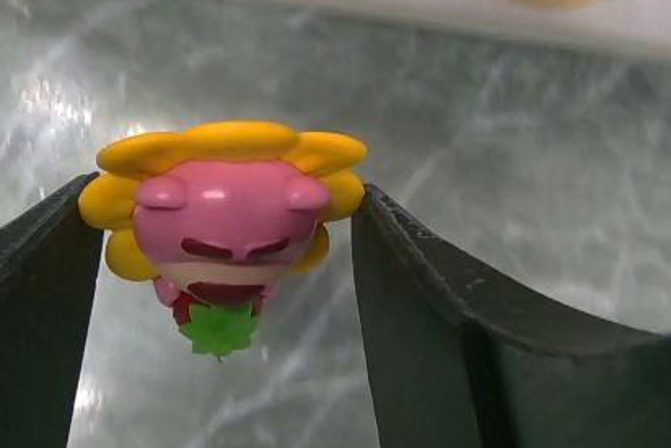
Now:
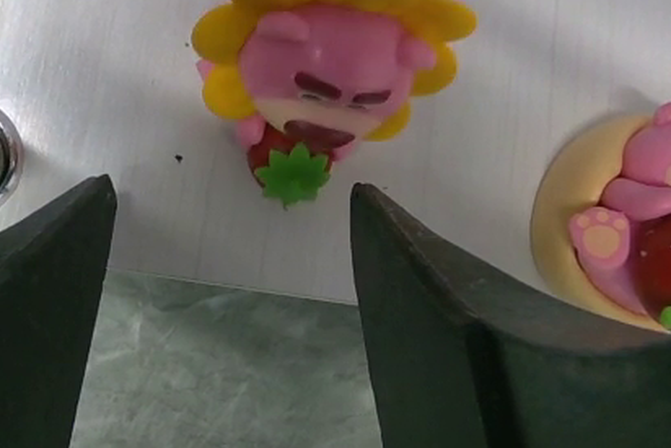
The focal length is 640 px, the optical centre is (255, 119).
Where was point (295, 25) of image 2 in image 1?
moved
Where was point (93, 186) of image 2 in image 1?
on the gripper
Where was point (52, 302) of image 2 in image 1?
on the gripper
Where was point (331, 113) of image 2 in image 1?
moved
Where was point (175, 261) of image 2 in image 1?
out of view
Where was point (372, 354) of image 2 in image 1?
on the gripper
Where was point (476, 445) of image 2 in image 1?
on the gripper
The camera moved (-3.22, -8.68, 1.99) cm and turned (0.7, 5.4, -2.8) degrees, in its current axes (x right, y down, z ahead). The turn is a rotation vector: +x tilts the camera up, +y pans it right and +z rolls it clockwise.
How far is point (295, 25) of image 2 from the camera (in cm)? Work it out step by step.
Same point in image 1: it moved, so can't triangulate
Depth by eye ≈ 11.4 cm
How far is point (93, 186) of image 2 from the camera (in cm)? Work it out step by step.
Same point in image 1: it moves with the camera, so can't triangulate
Depth by eye ≈ 13.9 cm
